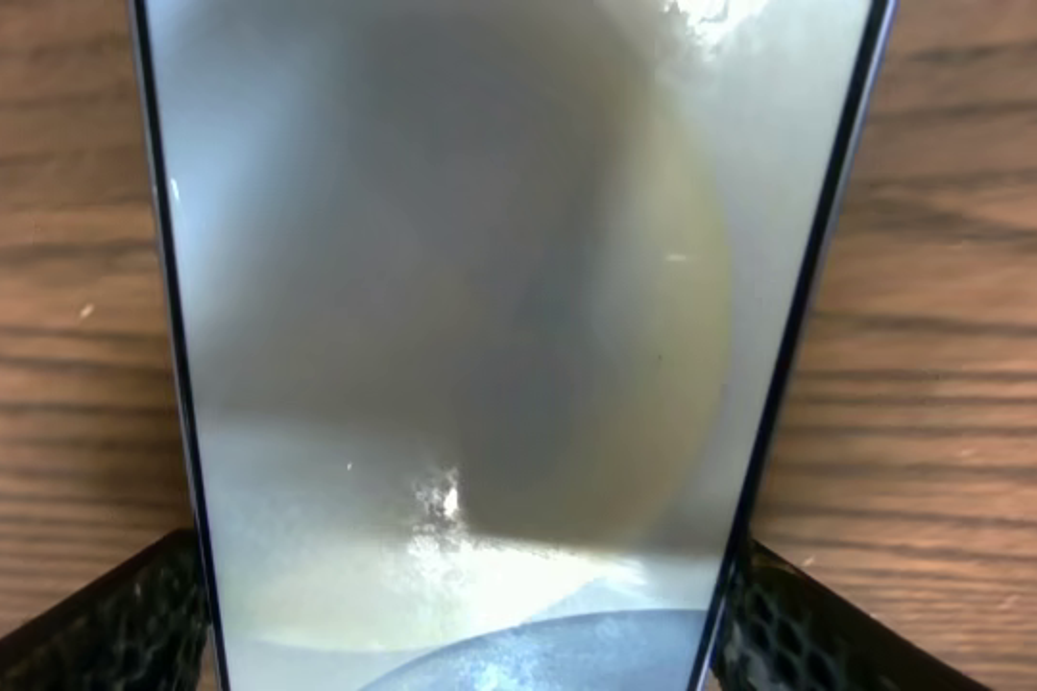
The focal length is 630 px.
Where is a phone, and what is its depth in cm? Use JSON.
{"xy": [498, 192], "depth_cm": 6.9}
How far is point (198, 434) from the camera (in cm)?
8.5
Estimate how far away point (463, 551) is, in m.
0.089
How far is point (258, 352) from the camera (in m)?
0.079
